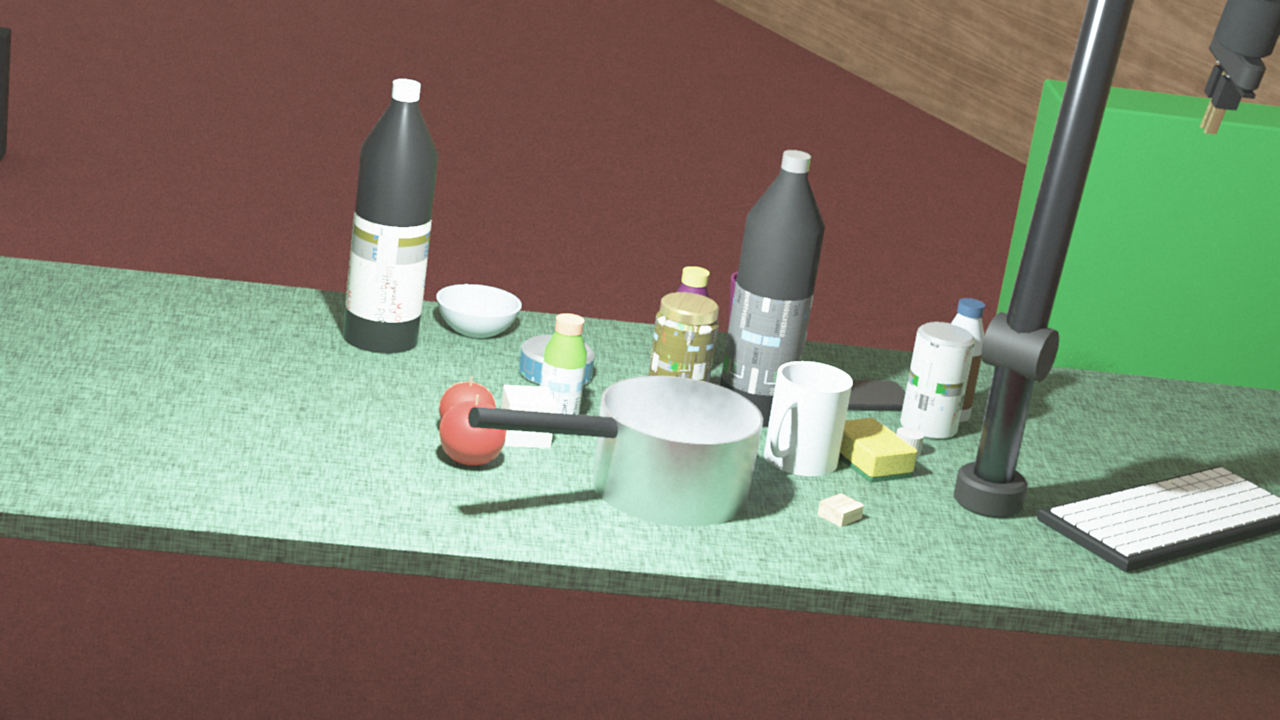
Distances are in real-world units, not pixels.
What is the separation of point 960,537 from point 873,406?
0.317 meters

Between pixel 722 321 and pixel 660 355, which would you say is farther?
pixel 722 321

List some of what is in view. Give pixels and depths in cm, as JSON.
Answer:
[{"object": "bottle", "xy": [565, 364], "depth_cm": 268.8}, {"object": "bowl", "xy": [478, 309], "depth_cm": 298.2}]

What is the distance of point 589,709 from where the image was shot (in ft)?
11.223

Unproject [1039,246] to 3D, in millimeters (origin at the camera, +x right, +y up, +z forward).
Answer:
(416, 118, 2577)

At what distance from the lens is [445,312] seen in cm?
291.1

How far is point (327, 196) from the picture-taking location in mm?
5207

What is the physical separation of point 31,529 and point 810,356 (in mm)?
1033

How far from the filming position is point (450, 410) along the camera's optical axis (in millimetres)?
2594

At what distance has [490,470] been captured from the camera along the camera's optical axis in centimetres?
260.3

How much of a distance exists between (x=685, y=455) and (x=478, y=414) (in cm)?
22.2

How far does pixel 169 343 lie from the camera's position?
9.171 feet

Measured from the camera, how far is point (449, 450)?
2586 mm

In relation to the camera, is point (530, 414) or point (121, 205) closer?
point (530, 414)

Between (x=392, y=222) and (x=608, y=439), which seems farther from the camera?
(x=392, y=222)

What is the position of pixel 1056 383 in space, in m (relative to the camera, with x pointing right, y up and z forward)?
(0.513, -0.029, 3.052)

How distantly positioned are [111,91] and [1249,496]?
354.2cm

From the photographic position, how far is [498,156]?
5610 mm
